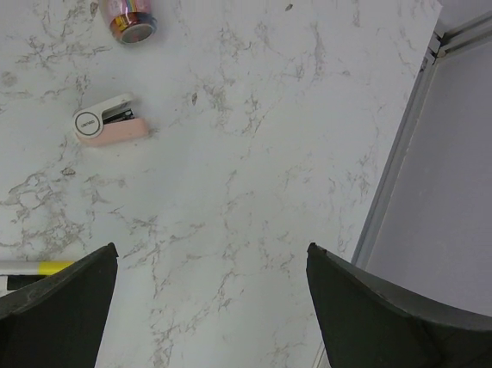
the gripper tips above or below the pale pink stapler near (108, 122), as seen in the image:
below
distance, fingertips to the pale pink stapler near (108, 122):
0.217 m
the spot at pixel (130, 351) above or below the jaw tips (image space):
below
